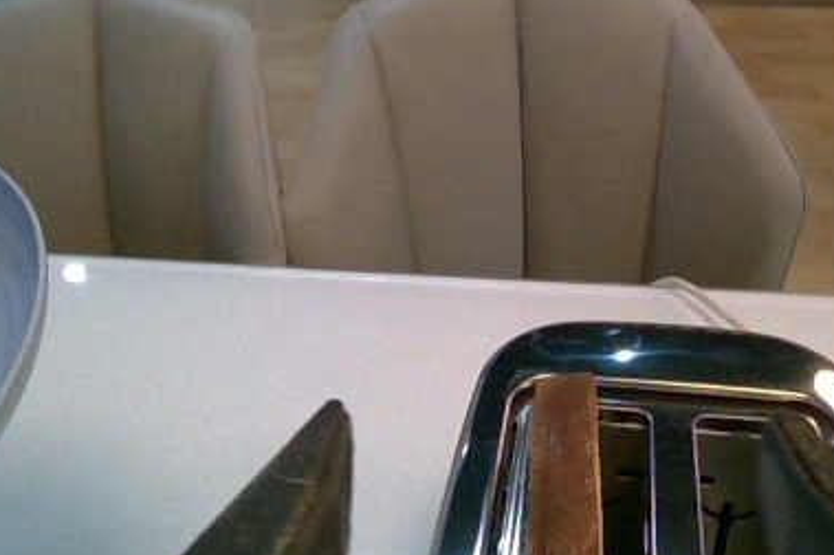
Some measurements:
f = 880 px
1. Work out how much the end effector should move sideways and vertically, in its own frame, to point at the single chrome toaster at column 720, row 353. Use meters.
Right: 0.087 m, then down: 0.144 m
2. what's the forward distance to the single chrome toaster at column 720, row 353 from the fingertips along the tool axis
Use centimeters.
Roughly 20.3 cm
